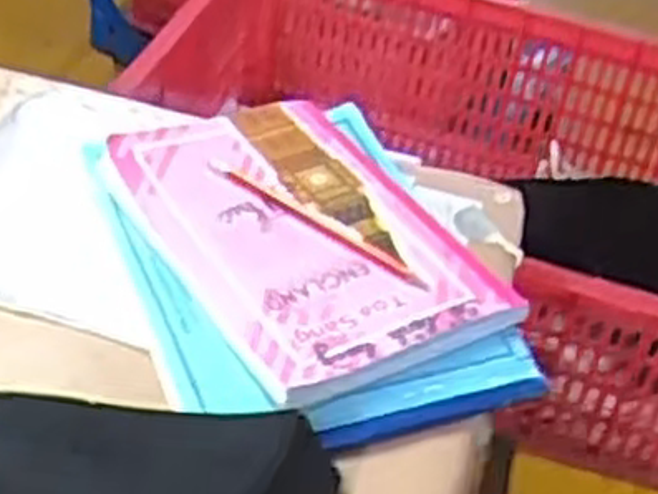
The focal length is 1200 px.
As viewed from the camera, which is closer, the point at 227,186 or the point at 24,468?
the point at 24,468

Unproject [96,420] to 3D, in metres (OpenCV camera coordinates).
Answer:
(-0.119, 0.089, 0.610)

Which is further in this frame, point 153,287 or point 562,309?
point 562,309

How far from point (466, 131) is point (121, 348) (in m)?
0.695

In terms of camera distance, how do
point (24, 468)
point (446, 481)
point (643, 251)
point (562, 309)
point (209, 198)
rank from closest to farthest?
point (24, 468), point (446, 481), point (209, 198), point (562, 309), point (643, 251)

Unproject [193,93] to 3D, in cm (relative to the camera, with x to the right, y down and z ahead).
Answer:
(-15.2, -17.1, 133.6)

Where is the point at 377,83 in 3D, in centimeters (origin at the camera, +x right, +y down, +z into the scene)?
(5.3, -18.0, 132.4)

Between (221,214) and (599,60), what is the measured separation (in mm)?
577

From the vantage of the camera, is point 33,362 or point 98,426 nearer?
point 98,426

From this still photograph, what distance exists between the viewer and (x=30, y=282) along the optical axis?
725 millimetres

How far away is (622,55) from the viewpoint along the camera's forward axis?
1.180m

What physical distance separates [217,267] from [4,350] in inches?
5.32

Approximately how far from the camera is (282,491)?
0.604 metres

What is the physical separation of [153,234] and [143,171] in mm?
55

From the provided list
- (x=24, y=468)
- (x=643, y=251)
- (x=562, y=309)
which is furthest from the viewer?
(x=643, y=251)

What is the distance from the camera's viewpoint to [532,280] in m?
0.888

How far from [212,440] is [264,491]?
3.9cm

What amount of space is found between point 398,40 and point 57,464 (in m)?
0.797

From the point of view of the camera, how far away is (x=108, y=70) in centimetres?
233.2

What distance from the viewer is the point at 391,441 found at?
66.6 centimetres

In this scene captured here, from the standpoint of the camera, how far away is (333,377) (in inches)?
26.09

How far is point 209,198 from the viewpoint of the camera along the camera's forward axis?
0.771 meters

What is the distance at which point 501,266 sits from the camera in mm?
792
